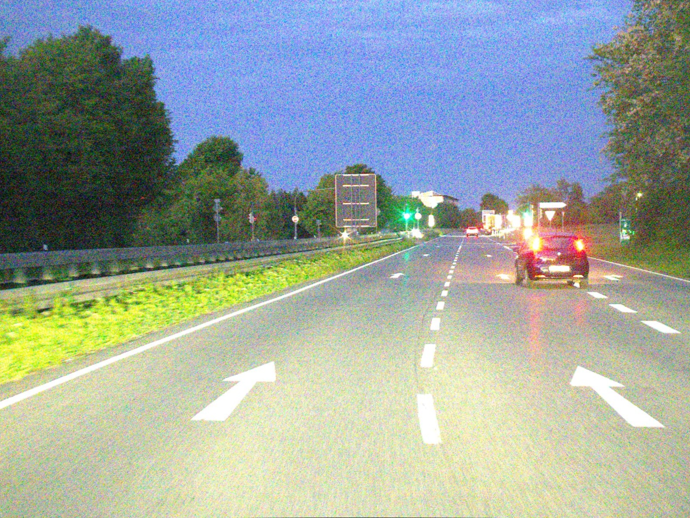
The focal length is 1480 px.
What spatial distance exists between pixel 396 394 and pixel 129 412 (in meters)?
2.81

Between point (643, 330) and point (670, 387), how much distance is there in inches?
321

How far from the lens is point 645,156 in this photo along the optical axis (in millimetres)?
74463

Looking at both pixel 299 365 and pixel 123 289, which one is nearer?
pixel 299 365

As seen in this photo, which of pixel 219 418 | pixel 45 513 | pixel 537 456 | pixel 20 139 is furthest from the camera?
pixel 20 139

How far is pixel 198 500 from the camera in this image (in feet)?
27.2

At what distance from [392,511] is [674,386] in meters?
7.20

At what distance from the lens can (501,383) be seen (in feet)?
48.3

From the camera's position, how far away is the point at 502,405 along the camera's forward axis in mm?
12948

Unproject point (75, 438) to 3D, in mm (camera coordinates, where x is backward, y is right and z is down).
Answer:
(-10578, -1927, 1271)

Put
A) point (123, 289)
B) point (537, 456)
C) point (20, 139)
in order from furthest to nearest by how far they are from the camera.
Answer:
1. point (20, 139)
2. point (123, 289)
3. point (537, 456)

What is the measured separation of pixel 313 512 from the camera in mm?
7951

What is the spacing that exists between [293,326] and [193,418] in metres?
10.7

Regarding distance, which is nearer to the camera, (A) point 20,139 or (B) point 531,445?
(B) point 531,445

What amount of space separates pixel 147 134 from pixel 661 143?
86.8ft

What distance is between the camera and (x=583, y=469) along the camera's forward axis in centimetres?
951

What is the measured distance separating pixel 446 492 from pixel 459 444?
196cm

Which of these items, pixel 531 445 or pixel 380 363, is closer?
pixel 531 445

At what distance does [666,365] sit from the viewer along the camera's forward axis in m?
16.8

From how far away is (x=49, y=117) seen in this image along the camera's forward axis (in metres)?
65.8

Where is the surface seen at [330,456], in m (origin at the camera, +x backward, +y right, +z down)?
(-9.96, -0.10, 1.32)

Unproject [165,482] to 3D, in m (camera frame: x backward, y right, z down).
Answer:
(-8.91, -1.08, 1.33)

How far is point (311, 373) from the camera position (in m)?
15.4
